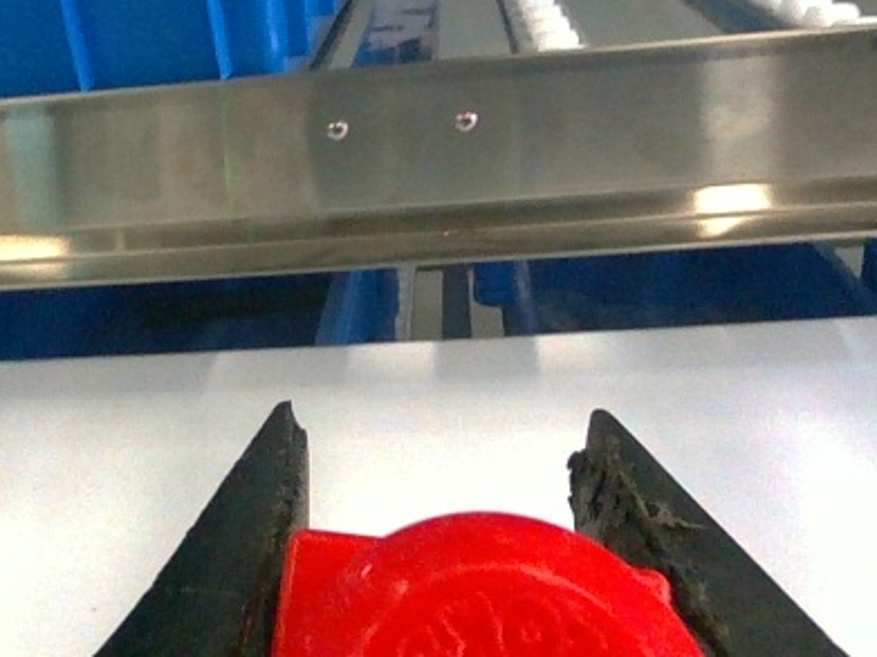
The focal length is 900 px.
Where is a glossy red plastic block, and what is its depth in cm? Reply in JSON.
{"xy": [492, 642], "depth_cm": 6.4}
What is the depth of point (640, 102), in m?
0.379
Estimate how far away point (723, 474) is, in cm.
40.9
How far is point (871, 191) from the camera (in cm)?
39.4
